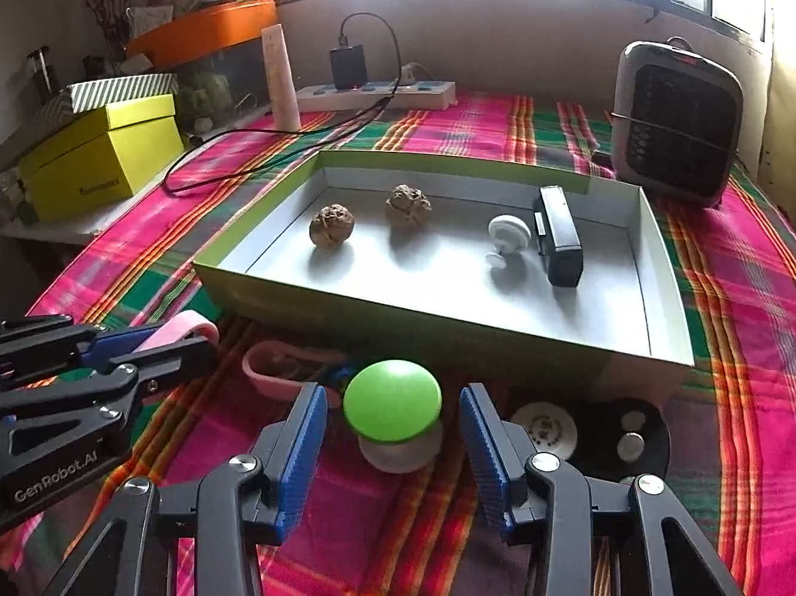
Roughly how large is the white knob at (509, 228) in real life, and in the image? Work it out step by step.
Actual size ≈ 2.1 cm
Edges: (509, 214), (509, 253)
Size in pixels = 253 - 214 = 39 px
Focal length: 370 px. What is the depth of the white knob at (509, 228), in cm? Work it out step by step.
Depth = focal length * actual size / size in pixels = 370 * 2.1 / 39 = 19.9 cm
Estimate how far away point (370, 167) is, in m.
0.262
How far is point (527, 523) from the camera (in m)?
0.062
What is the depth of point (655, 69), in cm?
18.3
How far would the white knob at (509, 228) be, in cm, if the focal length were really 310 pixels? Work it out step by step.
Depth = focal length * actual size / size in pixels = 310 * 2.1 / 39 = 16.7 cm
